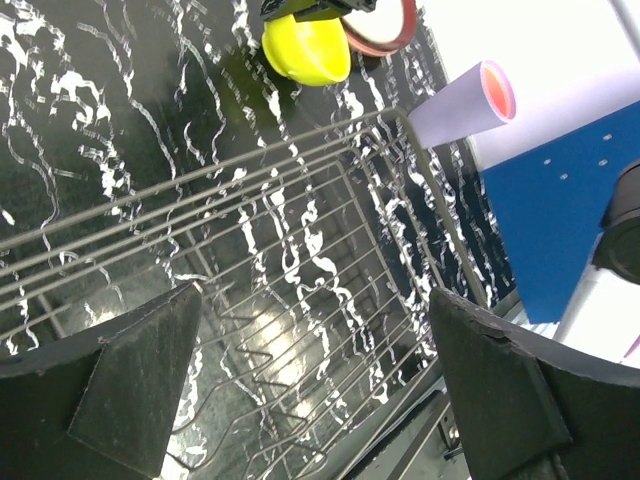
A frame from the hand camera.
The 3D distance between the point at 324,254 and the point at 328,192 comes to 7.4 centimetres.
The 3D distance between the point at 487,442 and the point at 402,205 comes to 44.6 centimetres.
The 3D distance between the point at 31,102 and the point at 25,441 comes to 31.1 centimetres.
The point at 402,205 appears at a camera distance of 52.8 centimetres.
